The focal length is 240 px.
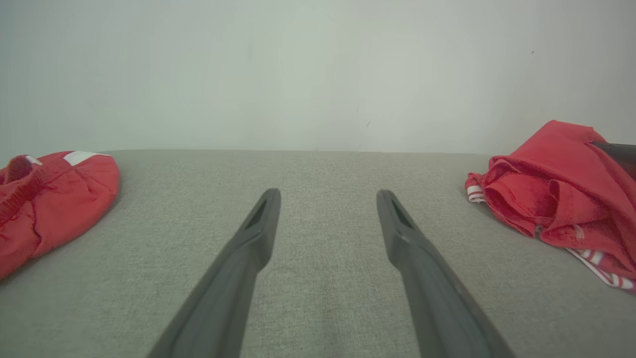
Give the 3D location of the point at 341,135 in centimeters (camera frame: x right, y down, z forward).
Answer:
(6.1, -8.5, 58.2)

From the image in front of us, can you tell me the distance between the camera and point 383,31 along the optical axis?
0.484 metres

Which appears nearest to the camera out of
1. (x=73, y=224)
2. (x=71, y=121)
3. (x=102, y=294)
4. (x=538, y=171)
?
(x=102, y=294)

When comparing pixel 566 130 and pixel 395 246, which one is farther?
pixel 566 130

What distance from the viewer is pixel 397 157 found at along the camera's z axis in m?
0.396

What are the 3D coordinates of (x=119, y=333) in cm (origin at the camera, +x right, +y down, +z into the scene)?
(-12.2, 10.1, 14.4)

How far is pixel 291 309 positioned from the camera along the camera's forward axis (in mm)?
163

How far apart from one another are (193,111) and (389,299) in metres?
0.505

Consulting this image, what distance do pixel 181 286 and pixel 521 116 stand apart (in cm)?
83.0

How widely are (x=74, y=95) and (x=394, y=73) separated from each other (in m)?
0.657

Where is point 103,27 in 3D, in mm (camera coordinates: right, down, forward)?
(-380, -257, 413)

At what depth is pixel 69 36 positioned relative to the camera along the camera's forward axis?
1.346 feet

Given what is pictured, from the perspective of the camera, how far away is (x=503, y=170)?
0.282 meters

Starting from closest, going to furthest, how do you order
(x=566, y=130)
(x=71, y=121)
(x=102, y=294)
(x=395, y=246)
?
(x=395, y=246), (x=102, y=294), (x=566, y=130), (x=71, y=121)

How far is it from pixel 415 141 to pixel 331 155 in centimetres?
33.8

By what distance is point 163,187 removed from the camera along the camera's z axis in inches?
10.78

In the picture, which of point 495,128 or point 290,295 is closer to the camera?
point 290,295

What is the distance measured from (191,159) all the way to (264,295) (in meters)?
0.246

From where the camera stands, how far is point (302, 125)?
21.85 inches

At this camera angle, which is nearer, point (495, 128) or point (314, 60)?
point (314, 60)

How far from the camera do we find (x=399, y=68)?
525 mm

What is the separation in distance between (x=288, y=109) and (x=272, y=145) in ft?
0.307

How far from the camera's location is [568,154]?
269mm
